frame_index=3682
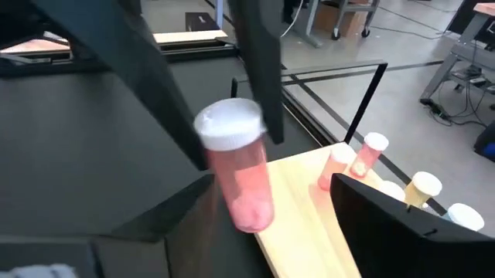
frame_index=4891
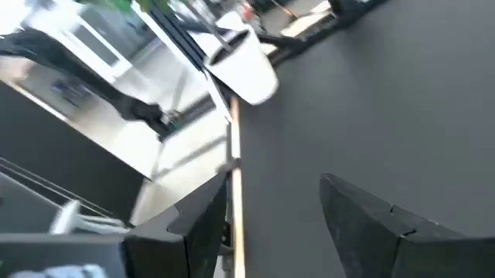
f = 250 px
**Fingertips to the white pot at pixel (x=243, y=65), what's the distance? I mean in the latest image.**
I estimate 43.9 centimeters.

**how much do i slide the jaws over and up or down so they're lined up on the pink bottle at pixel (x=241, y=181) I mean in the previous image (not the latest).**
About 1.3 centimeters to the left and 0.5 centimeters up.

